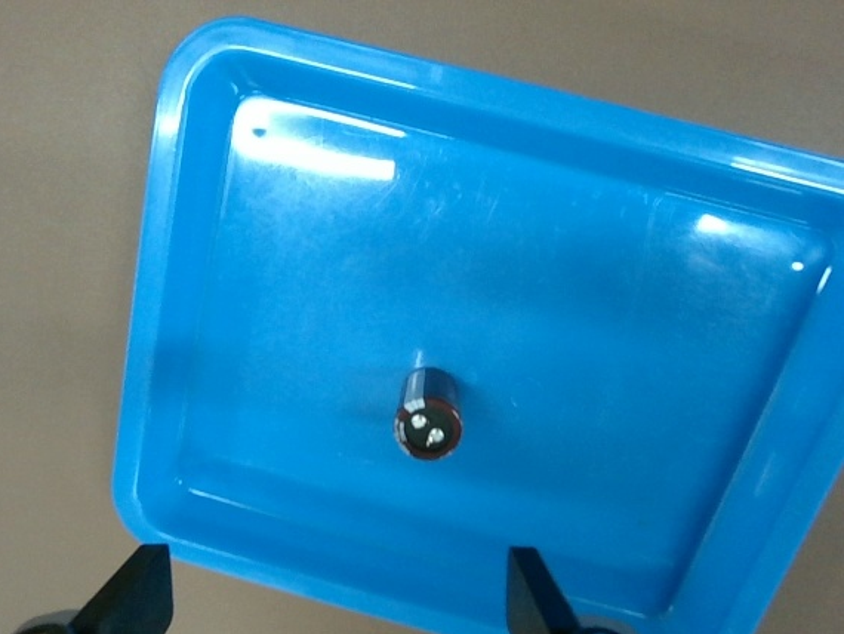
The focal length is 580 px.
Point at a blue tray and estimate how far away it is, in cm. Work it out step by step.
Position in the image: (193, 297)
Edges: (418, 627), (545, 89)
Apparent size = √((545 − 418)² + (627 − 89)²) = 553 px
Physical size ≈ 26.4 cm
Depth = focal length × physical size ÷ apparent size = 580 × 26.4 ÷ 553 = 27.7 cm
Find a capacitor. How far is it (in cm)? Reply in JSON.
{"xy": [427, 416], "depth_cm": 25.2}
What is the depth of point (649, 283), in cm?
27.2
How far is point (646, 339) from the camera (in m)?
0.279
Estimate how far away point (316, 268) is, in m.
0.287
